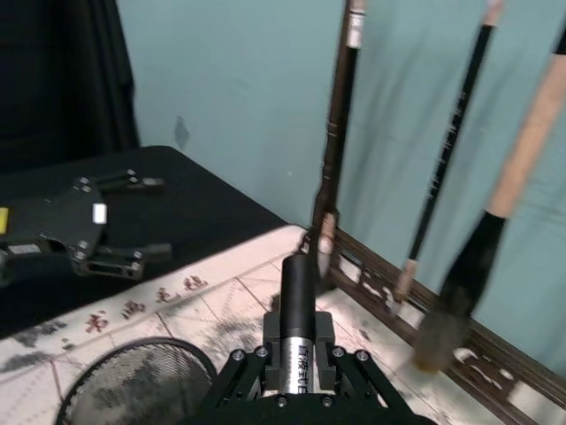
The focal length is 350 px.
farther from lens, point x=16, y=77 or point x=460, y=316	point x=16, y=77
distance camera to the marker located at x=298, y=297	16 cm
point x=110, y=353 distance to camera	22 cm
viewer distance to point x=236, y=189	62 cm
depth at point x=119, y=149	87 cm
